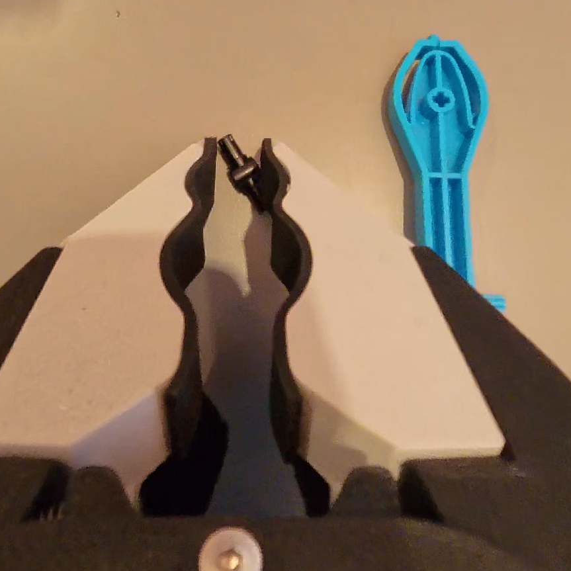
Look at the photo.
The range from the camera to point x=349, y=32 is 15.2 centimeters.
When the small black pin seen at x=238, y=169 and point x=149, y=263 are compared by distance to the camera, the closer is point x=149, y=263.
From the look of it, point x=169, y=472 is 15.0 centimeters from the camera.
From where the picture was taken, point x=307, y=489 is about 15.2 centimeters away.
From where the picture was taken, point x=225, y=347 is about 15.2 centimeters away.
